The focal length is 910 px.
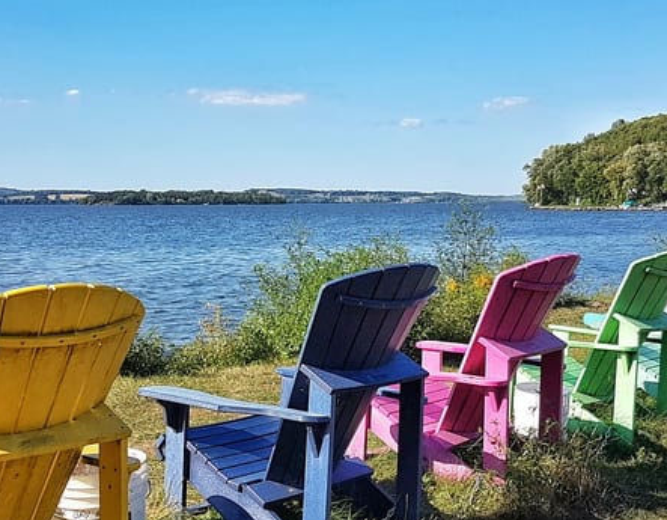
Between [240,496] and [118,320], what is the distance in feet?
4.90

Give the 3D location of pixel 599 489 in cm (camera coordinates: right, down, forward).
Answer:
(139, 119, 468)

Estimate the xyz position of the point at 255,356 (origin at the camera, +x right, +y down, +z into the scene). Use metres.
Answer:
(-0.84, 1.04, 9.81)

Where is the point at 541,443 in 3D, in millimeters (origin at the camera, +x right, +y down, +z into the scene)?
(1082, 958, 4693)

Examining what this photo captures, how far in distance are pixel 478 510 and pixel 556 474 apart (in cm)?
44

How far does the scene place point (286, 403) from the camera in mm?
3697

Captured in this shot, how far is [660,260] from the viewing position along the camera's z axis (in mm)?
5422

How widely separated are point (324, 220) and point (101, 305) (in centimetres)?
7498

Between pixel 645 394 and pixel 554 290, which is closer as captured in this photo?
pixel 554 290

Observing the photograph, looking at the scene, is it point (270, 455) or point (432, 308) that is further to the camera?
point (432, 308)

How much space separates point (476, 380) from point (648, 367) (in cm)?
250

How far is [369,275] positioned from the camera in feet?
11.6

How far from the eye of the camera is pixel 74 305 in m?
2.49

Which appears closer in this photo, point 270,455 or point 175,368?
point 270,455

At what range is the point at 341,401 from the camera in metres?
3.68

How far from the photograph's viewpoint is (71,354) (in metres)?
2.53

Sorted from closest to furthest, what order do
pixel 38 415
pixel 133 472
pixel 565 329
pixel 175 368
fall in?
pixel 38 415, pixel 133 472, pixel 565 329, pixel 175 368

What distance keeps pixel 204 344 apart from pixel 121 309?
7772 mm

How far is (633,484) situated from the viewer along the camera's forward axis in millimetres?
5004

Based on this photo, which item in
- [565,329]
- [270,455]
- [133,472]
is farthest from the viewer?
[565,329]

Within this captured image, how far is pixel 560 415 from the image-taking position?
5058 millimetres

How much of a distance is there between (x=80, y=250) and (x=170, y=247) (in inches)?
151

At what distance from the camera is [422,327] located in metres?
9.67
